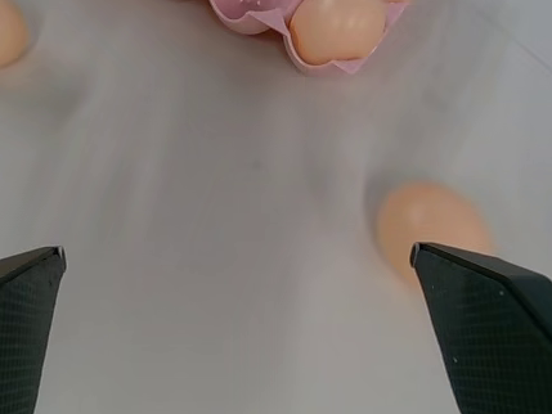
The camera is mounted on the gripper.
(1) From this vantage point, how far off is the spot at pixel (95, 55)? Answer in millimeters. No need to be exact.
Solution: The camera is 246 mm from the spot at pixel (95, 55).
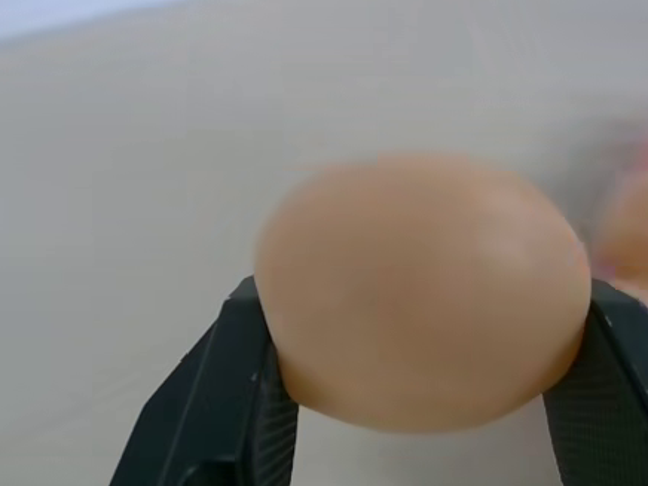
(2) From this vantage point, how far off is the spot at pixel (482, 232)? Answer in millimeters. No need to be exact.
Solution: The camera is 72 mm from the spot at pixel (482, 232).
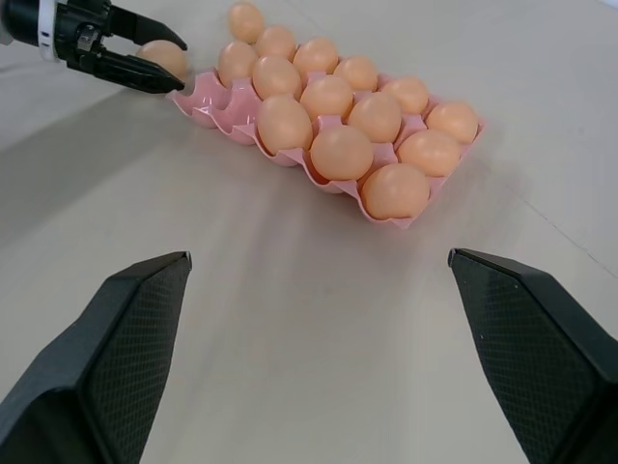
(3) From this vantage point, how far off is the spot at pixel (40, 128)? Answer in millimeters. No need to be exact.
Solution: The camera is 321 mm from the spot at pixel (40, 128).
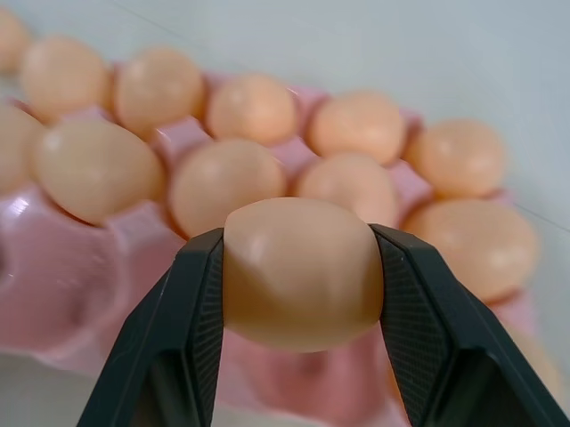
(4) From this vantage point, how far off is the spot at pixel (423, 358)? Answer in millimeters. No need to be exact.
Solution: The camera is 65 mm from the spot at pixel (423, 358).
